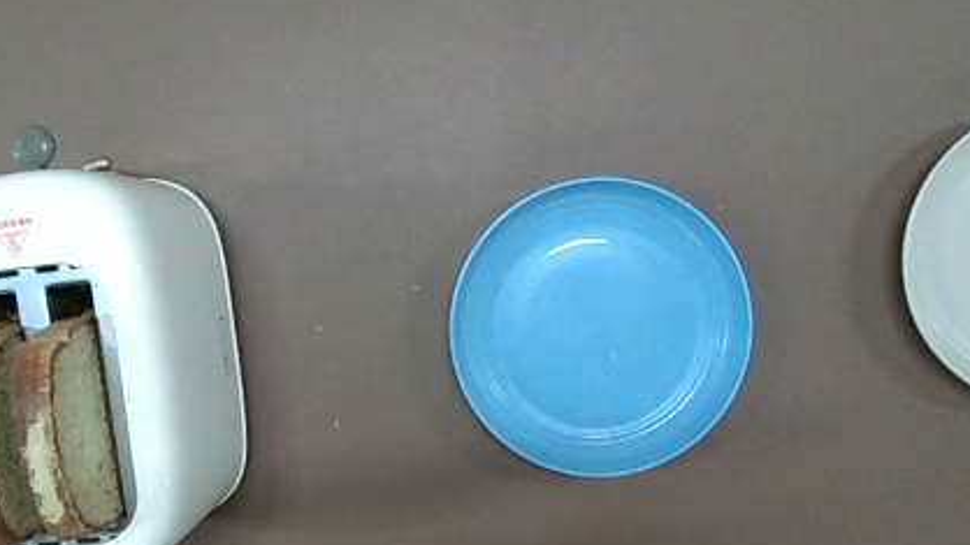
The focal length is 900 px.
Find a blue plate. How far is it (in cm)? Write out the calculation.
Location: (599, 321)
Endpoints: (451, 327), (750, 327)
Span in pixels = 750 - 451 = 299 px
Real span: about 19.7 cm
Distance from the camera = focal length * real span / span in pixels = 900 * 19.7 / 299 = 59.3 cm
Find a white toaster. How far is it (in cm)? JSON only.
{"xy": [42, 244], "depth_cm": 46.6}
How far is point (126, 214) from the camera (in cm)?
47.3
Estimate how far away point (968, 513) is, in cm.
61.2
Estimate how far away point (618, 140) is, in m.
0.60
